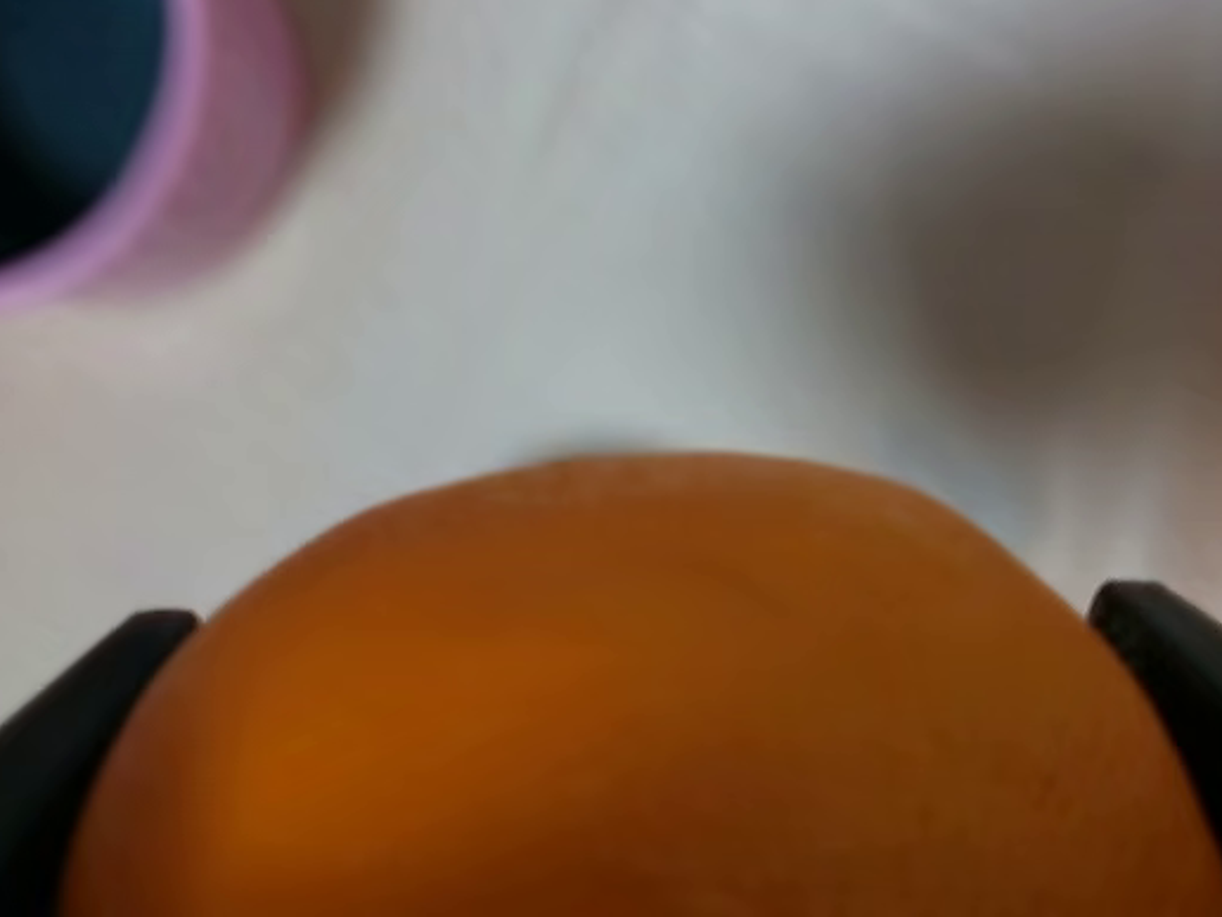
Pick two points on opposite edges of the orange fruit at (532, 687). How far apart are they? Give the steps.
Real span ≈ 6.1 cm
Endpoints: (152, 687), (1135, 687)
Span in pixels = 1135 - 152 = 983 px
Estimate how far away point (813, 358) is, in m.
0.259
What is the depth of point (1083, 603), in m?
0.253
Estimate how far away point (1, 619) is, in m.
0.280
